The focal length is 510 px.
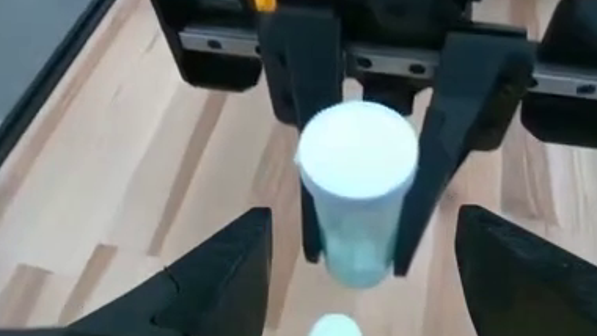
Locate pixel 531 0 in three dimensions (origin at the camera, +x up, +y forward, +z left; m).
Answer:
(0.162, 0.475, -0.226)

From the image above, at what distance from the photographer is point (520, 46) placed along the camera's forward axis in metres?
0.158

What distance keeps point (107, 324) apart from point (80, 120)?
38.2 centimetres

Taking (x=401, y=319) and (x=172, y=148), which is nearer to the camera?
(x=401, y=319)

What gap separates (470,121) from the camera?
0.528ft

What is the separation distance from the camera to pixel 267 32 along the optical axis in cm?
17.5

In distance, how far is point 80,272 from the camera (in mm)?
343

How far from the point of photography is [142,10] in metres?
0.473

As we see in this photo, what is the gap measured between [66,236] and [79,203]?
0.083 ft

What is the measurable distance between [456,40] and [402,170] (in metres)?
0.073

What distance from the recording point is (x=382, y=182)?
11.1 cm

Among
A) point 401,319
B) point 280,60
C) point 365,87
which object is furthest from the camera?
point 401,319

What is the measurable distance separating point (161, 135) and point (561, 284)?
0.362 metres

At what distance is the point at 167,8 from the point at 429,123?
0.353ft

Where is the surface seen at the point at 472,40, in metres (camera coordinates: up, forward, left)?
(0.042, 0.162, -0.057)

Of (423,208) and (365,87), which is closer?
(423,208)

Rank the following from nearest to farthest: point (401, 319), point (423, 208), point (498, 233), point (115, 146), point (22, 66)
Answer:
point (498, 233) → point (423, 208) → point (401, 319) → point (115, 146) → point (22, 66)

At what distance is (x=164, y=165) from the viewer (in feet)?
1.261

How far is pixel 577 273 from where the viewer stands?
0.072 metres

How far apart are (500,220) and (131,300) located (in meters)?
0.067

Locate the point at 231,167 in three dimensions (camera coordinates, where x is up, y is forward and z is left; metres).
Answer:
(0.001, 0.383, 0.049)

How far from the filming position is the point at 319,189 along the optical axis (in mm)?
113

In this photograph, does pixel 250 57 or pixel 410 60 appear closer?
pixel 410 60
